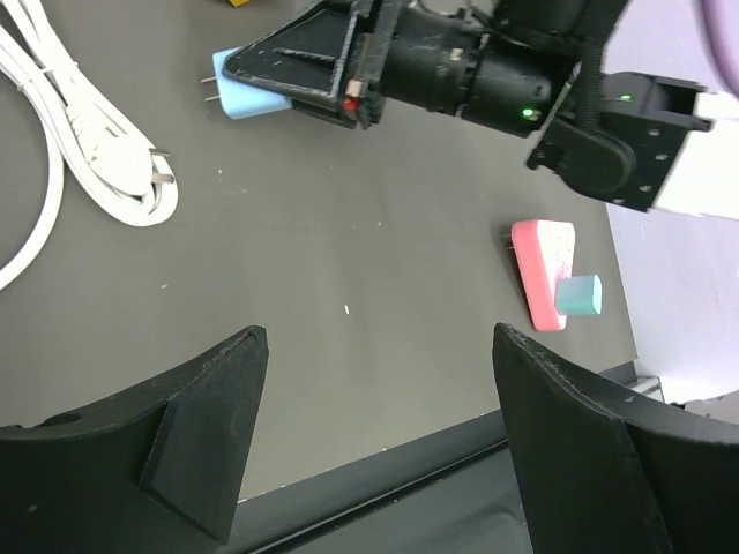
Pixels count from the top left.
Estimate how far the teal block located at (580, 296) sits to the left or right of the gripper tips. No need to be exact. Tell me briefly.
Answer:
Estimate: 224 mm right.
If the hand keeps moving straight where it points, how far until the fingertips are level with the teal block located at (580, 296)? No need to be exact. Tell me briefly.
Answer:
Close to 226 mm.
